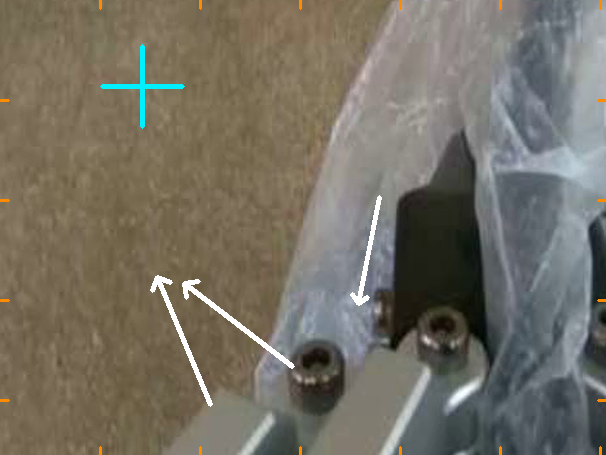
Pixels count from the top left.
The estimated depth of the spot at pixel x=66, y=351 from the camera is 44.1 cm.
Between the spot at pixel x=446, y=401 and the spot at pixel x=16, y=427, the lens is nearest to the spot at pixel x=446, y=401.
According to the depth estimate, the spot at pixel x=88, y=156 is 48.1 cm from the camera.
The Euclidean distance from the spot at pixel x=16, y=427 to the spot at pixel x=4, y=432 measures 0.6 cm.
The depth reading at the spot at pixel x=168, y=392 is 43.2 cm.
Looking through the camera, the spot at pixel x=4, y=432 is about 42.8 cm away.
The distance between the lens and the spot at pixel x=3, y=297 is 45.2 cm.
